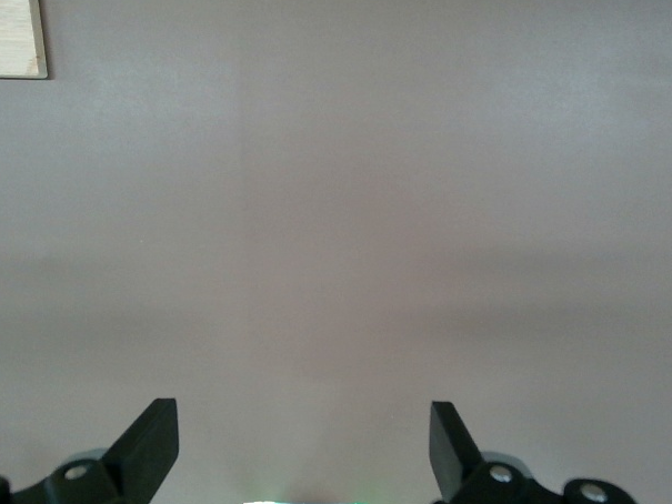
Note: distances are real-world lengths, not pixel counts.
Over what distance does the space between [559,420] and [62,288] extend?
0.740 meters

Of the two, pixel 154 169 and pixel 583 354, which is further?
pixel 583 354

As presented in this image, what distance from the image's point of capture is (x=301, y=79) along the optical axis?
527 millimetres

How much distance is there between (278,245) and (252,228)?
41 millimetres

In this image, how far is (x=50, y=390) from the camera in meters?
0.627

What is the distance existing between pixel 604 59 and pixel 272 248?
475mm

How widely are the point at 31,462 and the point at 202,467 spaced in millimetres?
264

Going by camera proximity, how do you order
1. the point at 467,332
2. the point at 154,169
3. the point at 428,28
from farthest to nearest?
the point at 467,332 > the point at 154,169 > the point at 428,28

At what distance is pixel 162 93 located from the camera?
1.745 ft

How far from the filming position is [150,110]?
1.760 feet

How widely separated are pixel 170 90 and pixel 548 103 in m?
0.469

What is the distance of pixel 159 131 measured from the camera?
54.2cm

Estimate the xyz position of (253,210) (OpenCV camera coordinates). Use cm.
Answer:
(-10.8, -5.5, 56.5)

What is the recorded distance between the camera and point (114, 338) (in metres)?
0.608

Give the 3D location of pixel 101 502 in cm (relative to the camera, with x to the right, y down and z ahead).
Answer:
(-5.3, 5.6, 9.6)

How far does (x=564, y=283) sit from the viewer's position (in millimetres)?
585

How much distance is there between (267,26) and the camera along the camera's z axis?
51.3 centimetres

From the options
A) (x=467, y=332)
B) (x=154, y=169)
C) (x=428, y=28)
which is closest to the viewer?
(x=428, y=28)

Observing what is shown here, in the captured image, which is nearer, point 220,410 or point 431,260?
point 431,260

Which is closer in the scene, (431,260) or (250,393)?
(431,260)

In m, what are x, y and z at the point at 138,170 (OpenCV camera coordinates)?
(-0.256, -0.106, 0.554)

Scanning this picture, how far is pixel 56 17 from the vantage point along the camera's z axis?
0.512m

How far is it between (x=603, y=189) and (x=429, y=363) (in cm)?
32.9
